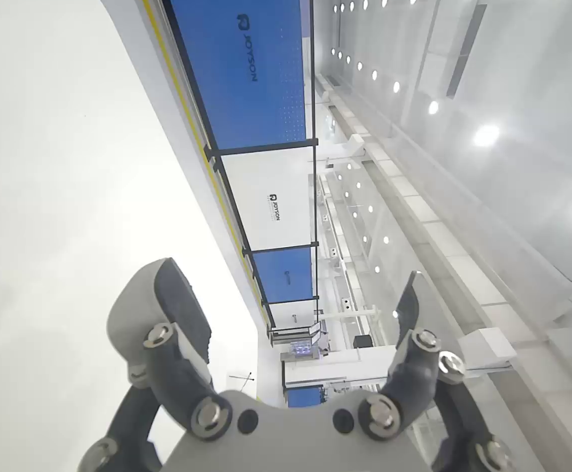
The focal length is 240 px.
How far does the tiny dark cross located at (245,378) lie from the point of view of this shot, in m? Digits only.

0.70

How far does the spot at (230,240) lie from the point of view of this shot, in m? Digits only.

2.68

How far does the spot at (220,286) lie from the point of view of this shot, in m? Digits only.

0.59

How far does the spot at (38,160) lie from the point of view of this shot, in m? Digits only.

0.21

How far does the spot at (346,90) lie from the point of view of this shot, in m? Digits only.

8.55

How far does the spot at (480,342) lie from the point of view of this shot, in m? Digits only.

3.23

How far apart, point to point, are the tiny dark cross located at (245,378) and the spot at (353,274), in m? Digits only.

6.40

